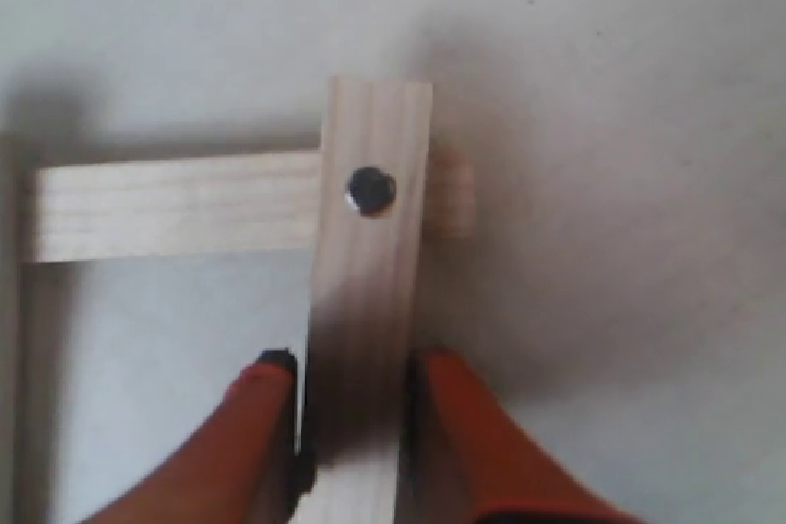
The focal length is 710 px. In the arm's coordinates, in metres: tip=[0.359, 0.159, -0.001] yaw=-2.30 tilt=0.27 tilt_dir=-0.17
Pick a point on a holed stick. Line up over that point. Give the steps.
Holed stick: pixel (370, 258)
Going straight down, the gripper lands at: (359, 402)
Offset right in the image ≈ 0.002 m
Offset up in the image ≈ 0.026 m
Image right, in the arm's axes = (cos(yaw), sin(yaw)) = (cos(-2.30), sin(-2.30)) = (-0.666, -0.746)
Image up, in the arm's axes = (-sin(yaw), cos(yaw)) = (0.746, -0.666)
Move = offset right * image right + offset up * image up = 0.002 * (-0.666, -0.746) + 0.026 * (0.746, -0.666) = (0.018, -0.019) m
Goal = tip + move = (0.359, 0.159) + (0.018, -0.019) = (0.377, 0.140) m
Distance to move = sqrt(0.018^2 + (-0.019)^2) = 0.026 m
Lined up before the move (within 0.02 m)? 0.026 >= 0.02, so no
